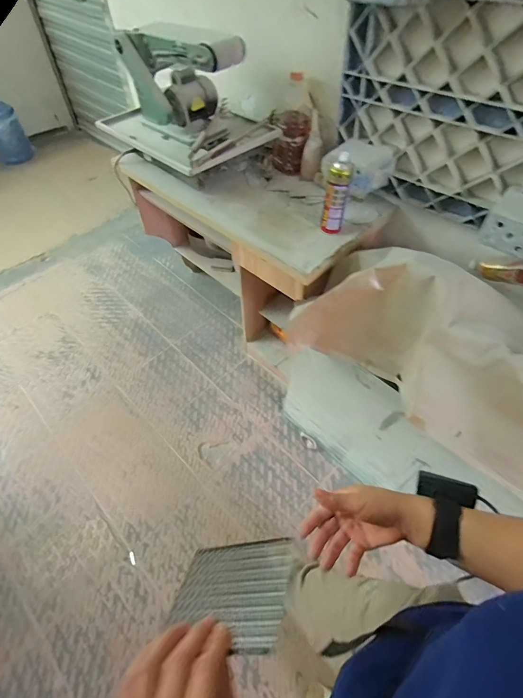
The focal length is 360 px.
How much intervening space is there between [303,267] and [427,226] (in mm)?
421

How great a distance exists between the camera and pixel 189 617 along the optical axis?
341 mm

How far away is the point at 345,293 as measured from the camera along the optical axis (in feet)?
3.156

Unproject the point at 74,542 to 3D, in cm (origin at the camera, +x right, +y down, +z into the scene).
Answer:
(-63.5, 65.6, 125.5)

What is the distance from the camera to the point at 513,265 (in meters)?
0.949

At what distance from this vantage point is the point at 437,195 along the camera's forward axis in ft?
3.300

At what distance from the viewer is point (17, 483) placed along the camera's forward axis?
1374 millimetres

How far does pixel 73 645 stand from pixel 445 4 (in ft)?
6.251

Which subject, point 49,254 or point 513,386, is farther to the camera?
point 49,254

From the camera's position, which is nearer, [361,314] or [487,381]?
[487,381]

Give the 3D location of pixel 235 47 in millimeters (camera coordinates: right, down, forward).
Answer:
(-67, -794, 935)

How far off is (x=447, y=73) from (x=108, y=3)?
1.611 m

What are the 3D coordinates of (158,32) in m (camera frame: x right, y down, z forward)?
(-0.315, -0.972, 1.089)

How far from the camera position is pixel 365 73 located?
94.7 centimetres

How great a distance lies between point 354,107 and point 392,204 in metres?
0.298

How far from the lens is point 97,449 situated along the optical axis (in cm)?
144.1

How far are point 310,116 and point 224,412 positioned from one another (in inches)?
43.83

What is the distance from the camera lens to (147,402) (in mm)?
1551

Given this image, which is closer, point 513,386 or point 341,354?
point 513,386

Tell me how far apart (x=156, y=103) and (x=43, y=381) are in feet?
3.968

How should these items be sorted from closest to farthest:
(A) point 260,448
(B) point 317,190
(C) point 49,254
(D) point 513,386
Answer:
(D) point 513,386
(B) point 317,190
(A) point 260,448
(C) point 49,254

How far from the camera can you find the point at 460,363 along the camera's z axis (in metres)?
0.798

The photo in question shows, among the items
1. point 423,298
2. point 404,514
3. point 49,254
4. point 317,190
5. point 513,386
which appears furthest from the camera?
point 49,254
